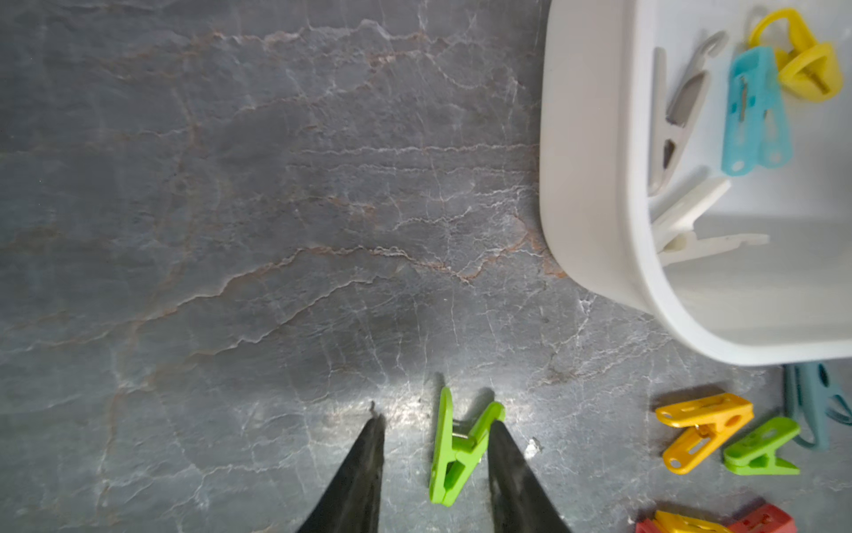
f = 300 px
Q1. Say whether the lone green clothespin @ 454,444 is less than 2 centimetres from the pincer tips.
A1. No.

